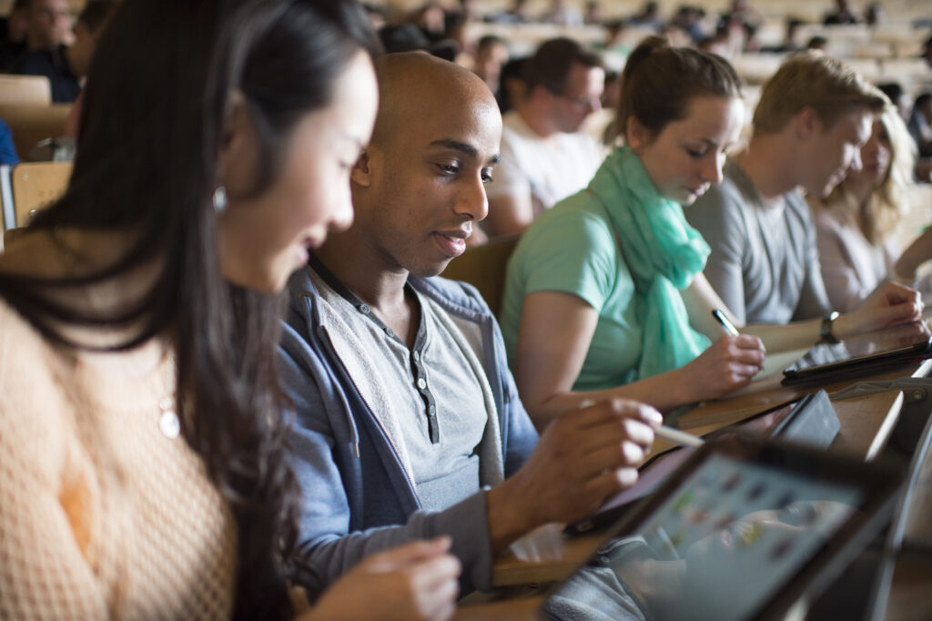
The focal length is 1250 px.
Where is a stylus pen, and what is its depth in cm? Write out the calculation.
Location: (664, 431)
Opposite edges: (580, 402), (703, 443)
Span in pixels = √((703 − 580)² + (443 − 402)²) = 130 px
Physical span ≈ 13.1 cm
Distance = focal length × physical span ÷ span in pixels = 1250 × 13.1 ÷ 130 = 126.0 cm
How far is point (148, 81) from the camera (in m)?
1.08
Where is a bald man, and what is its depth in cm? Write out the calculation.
Location: (427, 358)
Opposite edges: (393, 55), (460, 589)
Span in pixels = √((460 − 393)² + (589 − 55)²) = 538 px
Physical span ≈ 63.7 cm
Distance = focal length × physical span ÷ span in pixels = 1250 × 63.7 ÷ 538 = 148.0 cm
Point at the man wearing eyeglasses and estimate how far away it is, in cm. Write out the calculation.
Location: (546, 137)
Opposite edges: (511, 234), (580, 45)
Span in pixels = √((580 − 511)² + (234 − 45)²) = 201 px
Physical span ≈ 52.4 cm
Distance = focal length × physical span ÷ span in pixels = 1250 × 52.4 ÷ 201 = 325.9 cm
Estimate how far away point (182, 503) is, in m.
1.16
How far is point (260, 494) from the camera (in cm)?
121.8
